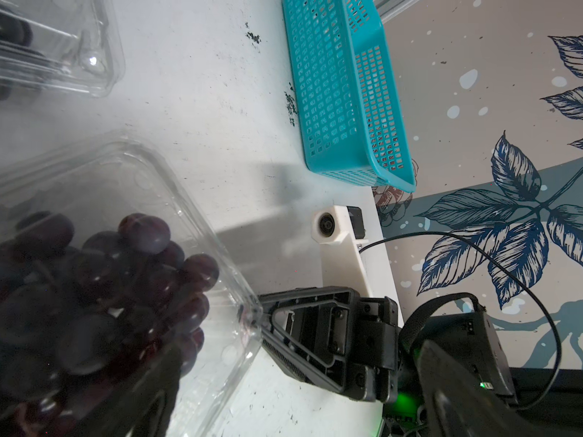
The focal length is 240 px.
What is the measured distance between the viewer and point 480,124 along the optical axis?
481mm

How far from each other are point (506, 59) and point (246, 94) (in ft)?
1.67

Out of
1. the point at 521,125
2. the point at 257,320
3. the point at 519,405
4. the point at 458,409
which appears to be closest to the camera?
the point at 458,409

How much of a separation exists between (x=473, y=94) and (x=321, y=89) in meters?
0.37

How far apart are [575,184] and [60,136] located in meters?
0.68

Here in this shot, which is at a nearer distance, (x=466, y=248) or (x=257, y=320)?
(x=257, y=320)

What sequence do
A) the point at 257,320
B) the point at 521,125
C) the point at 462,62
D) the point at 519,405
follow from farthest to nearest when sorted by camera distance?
1. the point at 462,62
2. the point at 521,125
3. the point at 519,405
4. the point at 257,320

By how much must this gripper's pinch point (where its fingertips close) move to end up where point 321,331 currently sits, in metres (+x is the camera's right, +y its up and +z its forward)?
(0.019, -0.029, 0.085)

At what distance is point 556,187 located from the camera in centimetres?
42.6

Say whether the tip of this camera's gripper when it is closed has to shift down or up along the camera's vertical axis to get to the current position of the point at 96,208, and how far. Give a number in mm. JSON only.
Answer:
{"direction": "up", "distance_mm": 54}

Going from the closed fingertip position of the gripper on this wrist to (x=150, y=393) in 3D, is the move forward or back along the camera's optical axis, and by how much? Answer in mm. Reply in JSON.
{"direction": "back", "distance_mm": 17}

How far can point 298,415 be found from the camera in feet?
0.84

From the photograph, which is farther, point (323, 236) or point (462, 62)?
point (462, 62)

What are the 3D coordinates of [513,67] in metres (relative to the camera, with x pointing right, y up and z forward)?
(0.415, 0.264, 0.441)

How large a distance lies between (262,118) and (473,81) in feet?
1.53

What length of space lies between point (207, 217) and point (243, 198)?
48 millimetres

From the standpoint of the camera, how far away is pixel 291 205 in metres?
0.31

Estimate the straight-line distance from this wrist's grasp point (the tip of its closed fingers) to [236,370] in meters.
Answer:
0.14

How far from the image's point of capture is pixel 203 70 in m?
0.24

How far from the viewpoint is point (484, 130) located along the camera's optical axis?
0.48 m

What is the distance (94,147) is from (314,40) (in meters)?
0.30

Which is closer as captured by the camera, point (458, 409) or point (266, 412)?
point (458, 409)

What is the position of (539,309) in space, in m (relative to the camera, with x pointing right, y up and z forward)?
(0.489, -0.168, 0.472)

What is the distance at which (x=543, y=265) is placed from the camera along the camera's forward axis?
0.46 m

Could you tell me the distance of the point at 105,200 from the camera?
6.12 inches

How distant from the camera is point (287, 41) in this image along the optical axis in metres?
0.38

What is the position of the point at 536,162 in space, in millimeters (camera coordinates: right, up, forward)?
(453, 97, 437)
